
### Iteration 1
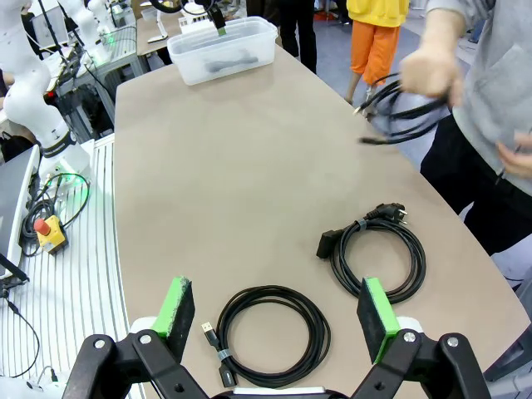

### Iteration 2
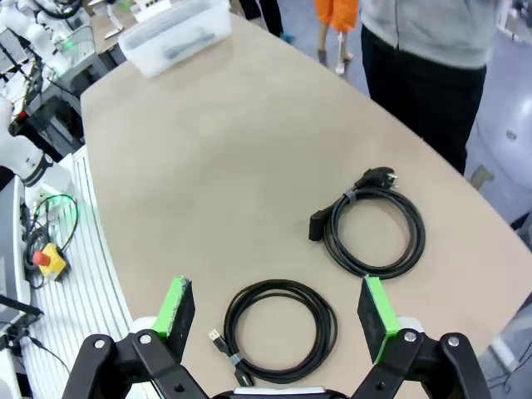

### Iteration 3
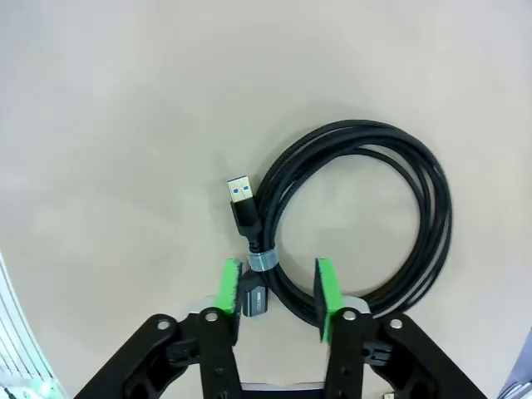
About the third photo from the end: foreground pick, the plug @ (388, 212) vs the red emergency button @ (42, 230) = the plug
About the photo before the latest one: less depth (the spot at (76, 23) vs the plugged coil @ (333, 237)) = the plugged coil @ (333, 237)
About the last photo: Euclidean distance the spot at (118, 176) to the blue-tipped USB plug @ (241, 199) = 8.2 cm
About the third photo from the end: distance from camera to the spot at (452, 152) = 66.6 cm
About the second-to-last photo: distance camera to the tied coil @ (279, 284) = 42.2 cm
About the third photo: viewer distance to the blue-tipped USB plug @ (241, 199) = 17.2 cm
